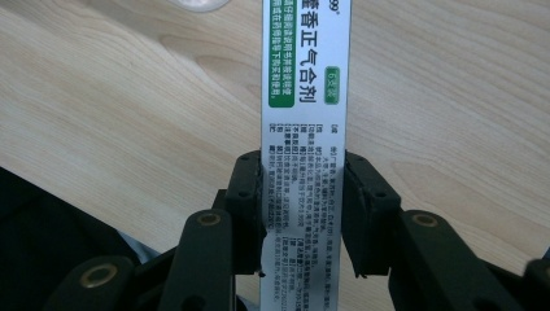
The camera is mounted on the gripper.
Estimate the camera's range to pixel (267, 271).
roughly 0.097 m
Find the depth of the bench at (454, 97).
roughly 0.183 m
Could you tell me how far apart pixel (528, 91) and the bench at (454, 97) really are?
roughly 0.046 m
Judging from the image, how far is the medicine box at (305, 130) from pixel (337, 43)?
roughly 0.029 m
